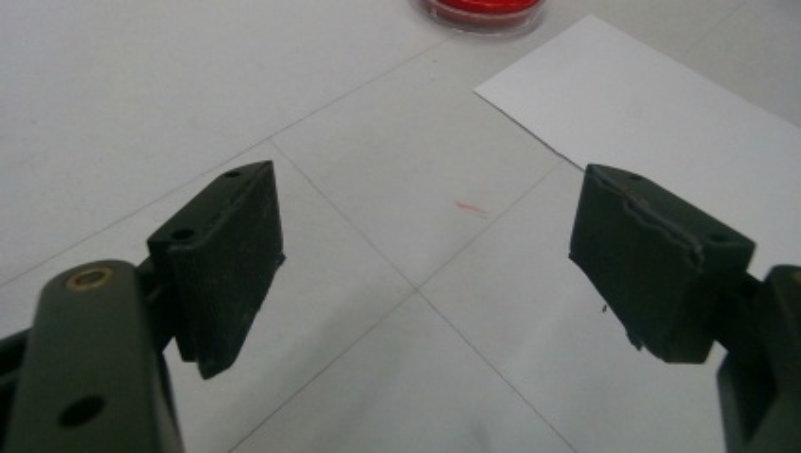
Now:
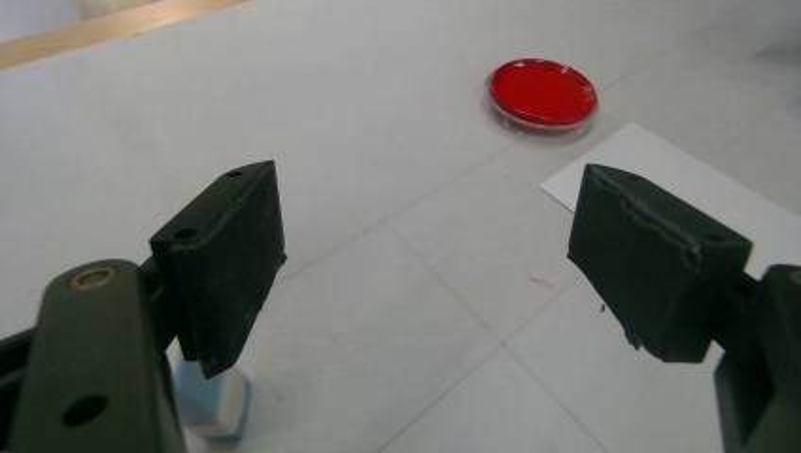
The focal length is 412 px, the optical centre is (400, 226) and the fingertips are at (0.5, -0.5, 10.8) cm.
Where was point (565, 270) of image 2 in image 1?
[504, 192]
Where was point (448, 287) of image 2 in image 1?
[348, 220]
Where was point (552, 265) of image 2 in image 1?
[487, 186]
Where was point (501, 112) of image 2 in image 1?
[429, 1]
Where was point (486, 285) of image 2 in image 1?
[398, 215]
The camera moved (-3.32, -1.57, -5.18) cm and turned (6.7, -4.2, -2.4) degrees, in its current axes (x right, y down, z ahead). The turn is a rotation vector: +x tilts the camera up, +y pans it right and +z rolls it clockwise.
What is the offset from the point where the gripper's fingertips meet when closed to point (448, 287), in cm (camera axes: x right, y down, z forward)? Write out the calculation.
Same point in image 1: (348, 220)
Lens distortion: small
Without the rotation = (348, 220) rotated by (-6.7, 4.2, 2.4) degrees = (378, 267)
Shift in x = 378 - 448 = -70 px
Pixels from centre = 378 - 400 = -22 px
Depth = (focal length * move right - pixels from centre * move ahead) / shift = (412 * (-3.32) - (-22) * (-5.18)) / (-70) = (-1367.84 - 113.96) / (-70) = -1481.8 / (-70) = 21.2 cm
Right of the camera = (x - centre x) * depth / focal length = (448 - 400) * 21.2 / 412 = 2.5 cm
Down from the camera = (y - centre y) * depth / focal length = (287 - 226) * 21.2 / 412 = 3.1 cm
From the fingertips = (right, down, depth) - fingertips = (2.5, 3.1, 21.2) - (0.5, -0.5, 10.8) = (2.0, 3.6, 10.4) cm
Would the fingertips close on that exact spot? no
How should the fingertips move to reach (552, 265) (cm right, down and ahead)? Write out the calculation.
Same point in image 1: (487, 186)
Lens distortion: small
Without the rotation = (487, 186) rotated by (-6.7, 4.2, 2.4) degrees = (519, 238)
Shift in x = 519 - 552 = -33 px
Pixels from centre = 519 - 400 = 119 px
Depth = (focal length * move right - pixels from centre * move ahead) / shift = (412 * (-3.32) - 119 * (-5.18)) / (-33) = (-1367.84 - (-616.42)) / (-33) = -751.42 / (-33) = 22.8 cm
Right of the camera = (x - centre x) * depth / focal length = (552 - 400) * 22.8 / 412 = 8.4 cm
Down from the camera = (y - centre y) * depth / focal length = (265 - 226) * 22.8 / 412 = 2.2 cm
From the fingertips = (right, down, depth) - fingertips = (8.4, 2.2, 22.8) - (0.5, -0.5, 10.8) = (7.9, 2.7, 12.0) cm
Would the fingertips close on that exact spot? no
